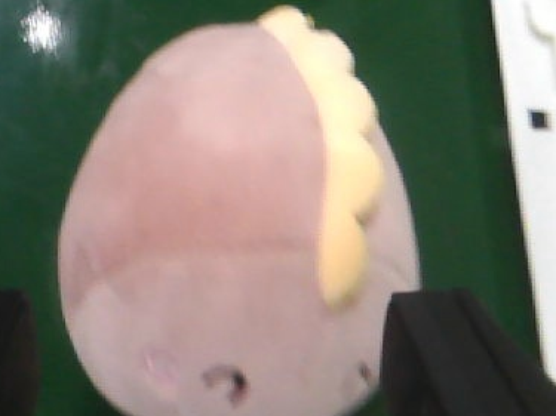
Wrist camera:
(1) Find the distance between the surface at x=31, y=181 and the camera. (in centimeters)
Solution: approximately 20.7 cm
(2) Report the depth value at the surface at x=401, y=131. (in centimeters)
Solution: approximately 24.1 cm
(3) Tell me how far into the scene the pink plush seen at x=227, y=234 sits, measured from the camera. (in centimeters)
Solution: approximately 14.3 cm
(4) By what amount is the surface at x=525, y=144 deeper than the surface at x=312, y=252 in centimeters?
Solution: approximately 9.6 cm
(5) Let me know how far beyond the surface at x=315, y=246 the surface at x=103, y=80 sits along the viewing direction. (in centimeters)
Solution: approximately 7.3 cm
